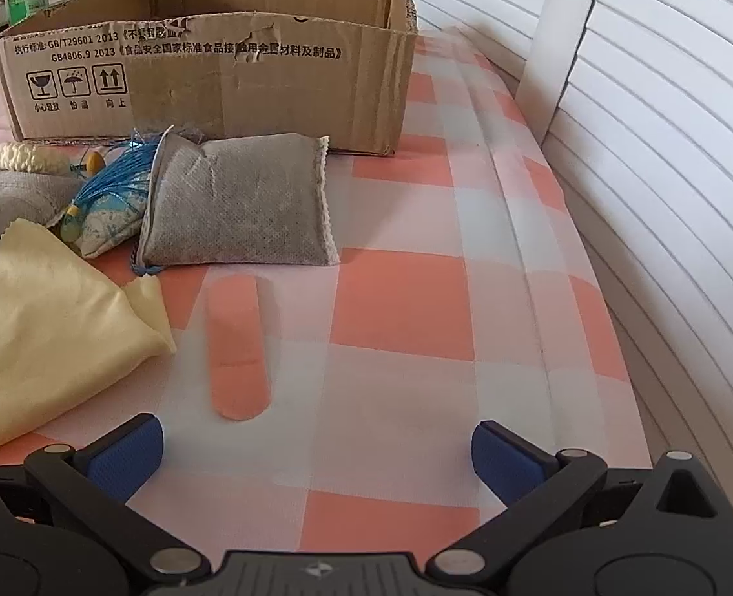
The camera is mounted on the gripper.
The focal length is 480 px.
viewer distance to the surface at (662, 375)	310 mm.
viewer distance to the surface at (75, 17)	274 mm.
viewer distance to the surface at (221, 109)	241 mm.
